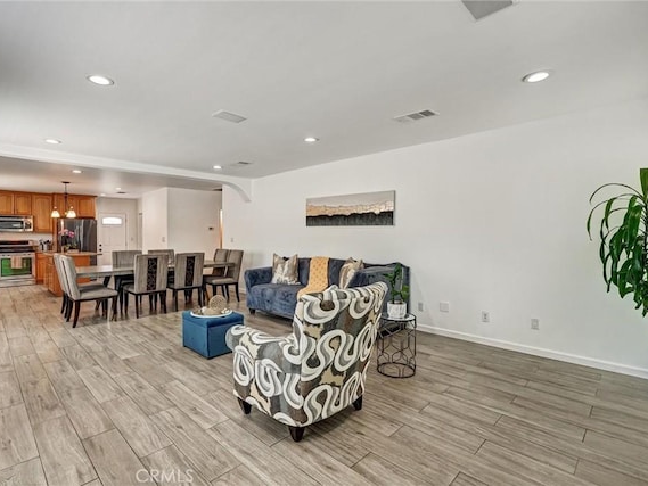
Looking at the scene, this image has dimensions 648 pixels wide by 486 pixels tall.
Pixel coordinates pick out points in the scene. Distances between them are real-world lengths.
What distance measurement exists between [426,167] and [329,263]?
1955 millimetres

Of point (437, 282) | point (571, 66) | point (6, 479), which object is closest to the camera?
point (6, 479)

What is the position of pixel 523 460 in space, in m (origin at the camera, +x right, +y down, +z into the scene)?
(1.16, 1.27, 2.01)

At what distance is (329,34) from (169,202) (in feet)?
24.5

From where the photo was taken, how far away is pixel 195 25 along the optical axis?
6.20 feet

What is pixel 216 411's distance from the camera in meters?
2.48

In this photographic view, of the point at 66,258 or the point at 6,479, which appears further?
the point at 66,258

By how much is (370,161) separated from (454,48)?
296cm

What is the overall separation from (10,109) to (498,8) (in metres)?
4.10

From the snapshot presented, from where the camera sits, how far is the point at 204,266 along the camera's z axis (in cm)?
594

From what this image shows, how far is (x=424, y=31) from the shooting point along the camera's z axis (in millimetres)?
2008

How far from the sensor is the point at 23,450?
1.99 m

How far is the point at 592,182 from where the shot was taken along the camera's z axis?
3.39m

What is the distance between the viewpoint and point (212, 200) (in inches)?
365

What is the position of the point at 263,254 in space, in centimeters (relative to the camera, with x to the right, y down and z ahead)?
(-127, 24, 695)

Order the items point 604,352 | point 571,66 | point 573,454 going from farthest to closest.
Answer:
point 604,352 → point 571,66 → point 573,454

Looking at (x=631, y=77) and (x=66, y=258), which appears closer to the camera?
(x=631, y=77)

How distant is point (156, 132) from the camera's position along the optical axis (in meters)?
3.84

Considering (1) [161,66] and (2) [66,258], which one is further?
(2) [66,258]

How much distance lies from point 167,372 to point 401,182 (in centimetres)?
373

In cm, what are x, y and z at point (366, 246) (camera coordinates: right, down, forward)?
(64, 5, 521)

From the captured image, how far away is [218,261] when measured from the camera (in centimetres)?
696

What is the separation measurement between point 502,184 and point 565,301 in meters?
1.39
